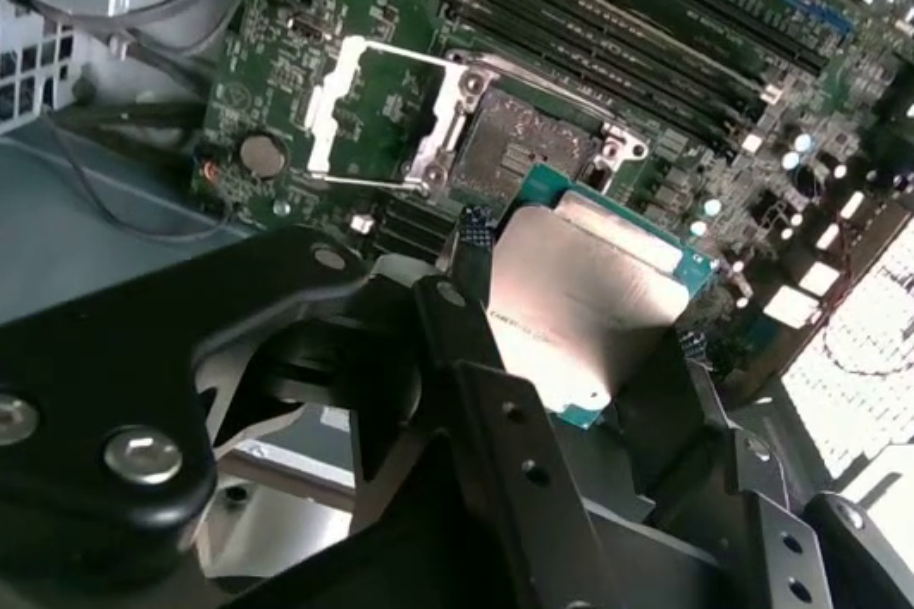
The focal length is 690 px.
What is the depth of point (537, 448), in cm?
8.3
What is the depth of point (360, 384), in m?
0.107
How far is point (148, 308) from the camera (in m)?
0.079
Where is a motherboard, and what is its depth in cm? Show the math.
Position in the image: (703, 81)
Endpoints: (209, 112), (876, 112)
Span in pixels = 876 - 209 = 667 px
Real span ≈ 31.0 cm
Depth = focal length · real span / span in pixels = 690 · 31.0 / 667 = 32.1 cm
